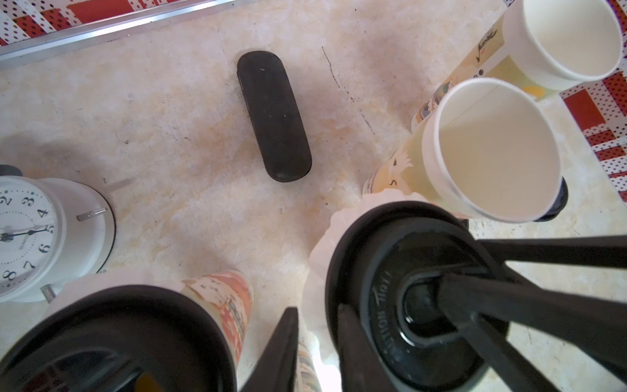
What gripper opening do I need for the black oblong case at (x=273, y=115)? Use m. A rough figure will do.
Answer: 0.06 m
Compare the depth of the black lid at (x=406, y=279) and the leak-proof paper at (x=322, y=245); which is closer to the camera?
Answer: the black lid
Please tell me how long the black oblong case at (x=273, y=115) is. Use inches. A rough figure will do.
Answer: 6 in
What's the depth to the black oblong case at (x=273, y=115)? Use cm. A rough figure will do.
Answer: 26 cm
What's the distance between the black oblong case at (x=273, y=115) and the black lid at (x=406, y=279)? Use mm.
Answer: 226 mm
